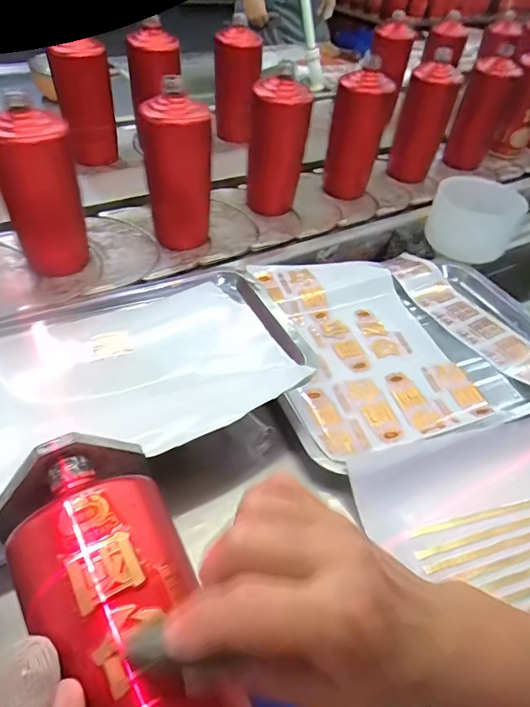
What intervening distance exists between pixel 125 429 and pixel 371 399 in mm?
248

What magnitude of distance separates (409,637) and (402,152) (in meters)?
0.81

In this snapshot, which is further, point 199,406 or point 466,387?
point 466,387

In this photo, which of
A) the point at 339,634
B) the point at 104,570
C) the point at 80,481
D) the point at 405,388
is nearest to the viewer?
the point at 339,634

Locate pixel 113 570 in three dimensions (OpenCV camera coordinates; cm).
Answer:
(-7.1, 10.2, 22.0)

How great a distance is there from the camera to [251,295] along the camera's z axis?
1.673 ft

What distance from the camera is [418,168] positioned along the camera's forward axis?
823 mm

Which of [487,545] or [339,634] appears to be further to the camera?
[487,545]

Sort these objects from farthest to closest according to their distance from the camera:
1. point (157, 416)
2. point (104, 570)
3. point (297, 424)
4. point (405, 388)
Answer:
1. point (405, 388)
2. point (297, 424)
3. point (157, 416)
4. point (104, 570)

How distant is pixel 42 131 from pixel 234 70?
449mm

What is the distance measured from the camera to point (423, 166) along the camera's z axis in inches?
32.14

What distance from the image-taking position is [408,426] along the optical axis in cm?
46.1

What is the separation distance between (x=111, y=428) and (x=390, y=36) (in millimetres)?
941

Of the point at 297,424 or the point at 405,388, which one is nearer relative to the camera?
the point at 297,424

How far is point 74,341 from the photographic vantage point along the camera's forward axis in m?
0.45

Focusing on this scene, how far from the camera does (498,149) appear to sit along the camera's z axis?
92.2 centimetres

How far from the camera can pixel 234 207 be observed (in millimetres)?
711

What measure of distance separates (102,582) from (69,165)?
0.43 metres

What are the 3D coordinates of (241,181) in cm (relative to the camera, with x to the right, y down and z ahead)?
(-3.7, -27.3, 74.1)

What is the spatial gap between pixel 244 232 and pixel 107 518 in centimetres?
50.5

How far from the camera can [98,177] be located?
75.2 cm

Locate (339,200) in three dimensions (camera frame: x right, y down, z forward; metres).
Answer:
(0.122, -0.250, 0.763)

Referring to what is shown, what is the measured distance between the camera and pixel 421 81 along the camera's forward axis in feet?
2.39
